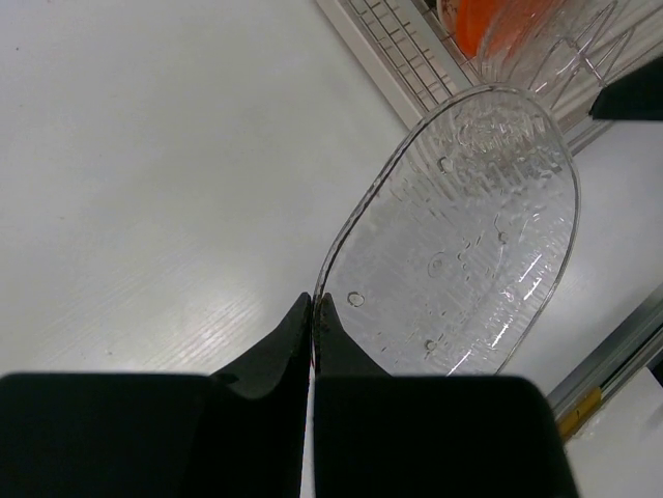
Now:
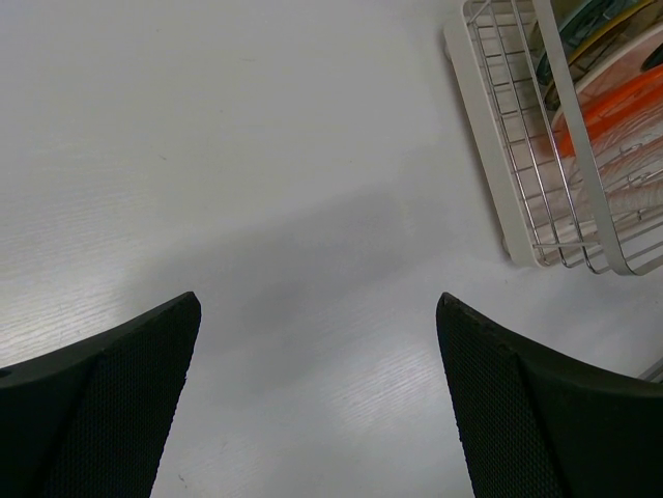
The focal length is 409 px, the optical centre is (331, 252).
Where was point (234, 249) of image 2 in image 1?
[149, 278]
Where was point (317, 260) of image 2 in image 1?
[233, 262]
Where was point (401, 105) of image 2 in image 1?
[280, 76]
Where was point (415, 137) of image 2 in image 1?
[306, 102]
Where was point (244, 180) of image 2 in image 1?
[140, 211]
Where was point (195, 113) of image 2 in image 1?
[76, 168]
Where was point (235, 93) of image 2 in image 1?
[107, 135]
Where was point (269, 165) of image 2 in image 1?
[159, 188]
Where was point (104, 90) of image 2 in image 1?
out of view
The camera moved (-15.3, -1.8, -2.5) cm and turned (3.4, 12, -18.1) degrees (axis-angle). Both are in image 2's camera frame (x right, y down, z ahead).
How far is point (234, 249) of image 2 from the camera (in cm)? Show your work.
In image 1: (149, 278)
Lens distortion: small
With the camera's turn undone = (149, 278) rotated by (-3.4, -12, 18.1) degrees = (32, 227)
Disparity in x = 32 - 234 = -202 px
Pixels from centre = 32 - 331 = -299 px
Depth = (focal length * move right - pixels from centre * move ahead) / disparity = (409 * (-15.3) - (-299) * (-2.5)) / (-202) = (-6257.7 - 747.5) / (-202) = -7005.2 / (-202) = 34.7 cm
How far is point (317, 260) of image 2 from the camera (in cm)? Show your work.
In image 1: (233, 262)
Lens distortion: small
With the camera's turn undone = (233, 262) rotated by (-3.4, -12, 18.1) degrees = (135, 240)
Disparity in x = 135 - 317 = -182 px
Pixels from centre = 135 - 331 = -196 px
Depth = (focal length * move right - pixels from centre * move ahead) / disparity = (409 * (-15.3) - (-196) * (-2.5)) / (-182) = (-6257.7 - 490) / (-182) = -6747.7 / (-182) = 37.1 cm
